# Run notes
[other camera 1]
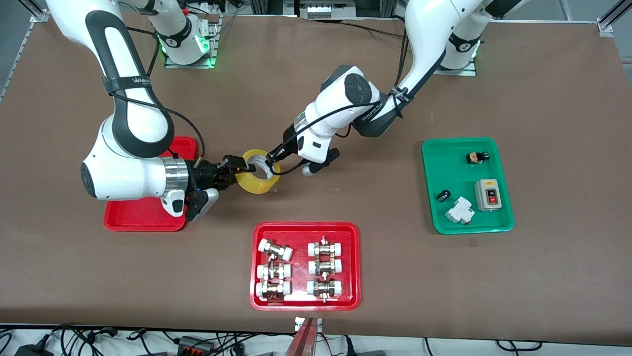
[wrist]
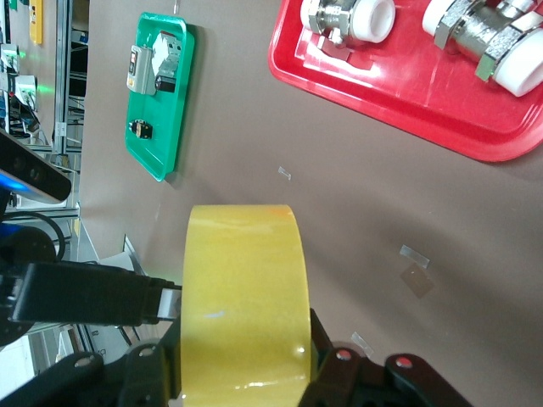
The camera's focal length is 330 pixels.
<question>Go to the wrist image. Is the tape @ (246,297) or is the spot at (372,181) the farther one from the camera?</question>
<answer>The spot at (372,181).</answer>
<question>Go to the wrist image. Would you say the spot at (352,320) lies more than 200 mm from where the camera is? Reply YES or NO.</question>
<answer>YES.</answer>
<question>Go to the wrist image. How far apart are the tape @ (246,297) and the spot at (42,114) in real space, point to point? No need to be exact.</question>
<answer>2523 mm.</answer>
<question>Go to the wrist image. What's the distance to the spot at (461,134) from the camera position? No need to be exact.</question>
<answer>274 mm.</answer>
